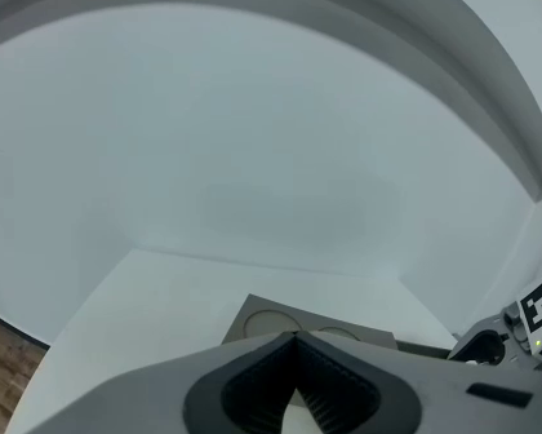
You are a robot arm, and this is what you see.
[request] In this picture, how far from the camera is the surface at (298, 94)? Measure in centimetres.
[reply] 37.2 centimetres.
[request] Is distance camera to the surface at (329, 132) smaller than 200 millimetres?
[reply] No.
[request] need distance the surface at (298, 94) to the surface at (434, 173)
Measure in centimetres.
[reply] 43.1 centimetres.
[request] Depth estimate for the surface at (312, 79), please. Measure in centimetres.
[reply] 36.2 centimetres.
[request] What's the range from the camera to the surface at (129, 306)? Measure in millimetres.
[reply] 279 millimetres.
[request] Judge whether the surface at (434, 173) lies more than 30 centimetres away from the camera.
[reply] Yes.
